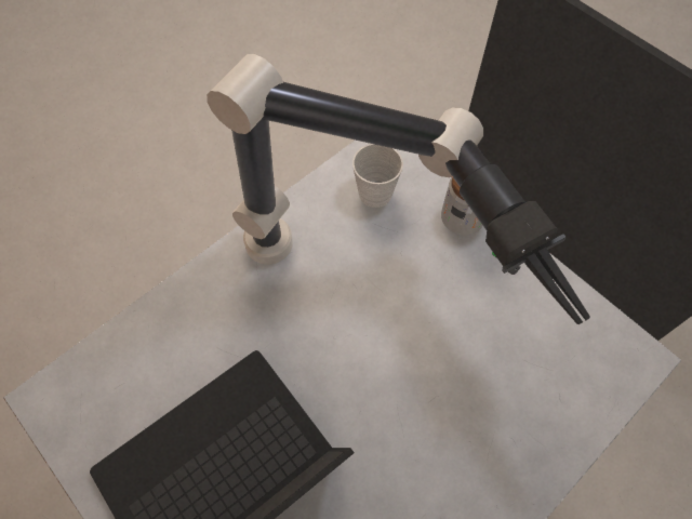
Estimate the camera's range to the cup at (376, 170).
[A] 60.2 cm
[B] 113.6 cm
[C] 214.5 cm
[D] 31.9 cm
[B] 113.6 cm
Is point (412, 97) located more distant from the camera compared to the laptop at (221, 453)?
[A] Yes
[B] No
[A] Yes
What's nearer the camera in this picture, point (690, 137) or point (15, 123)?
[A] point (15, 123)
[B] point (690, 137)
[B] point (690, 137)
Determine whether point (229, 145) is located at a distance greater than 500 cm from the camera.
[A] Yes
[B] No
[B] No
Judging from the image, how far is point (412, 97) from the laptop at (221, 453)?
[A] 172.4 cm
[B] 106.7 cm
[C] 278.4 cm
[A] 172.4 cm
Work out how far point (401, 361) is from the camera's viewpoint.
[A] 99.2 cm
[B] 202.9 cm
[A] 99.2 cm
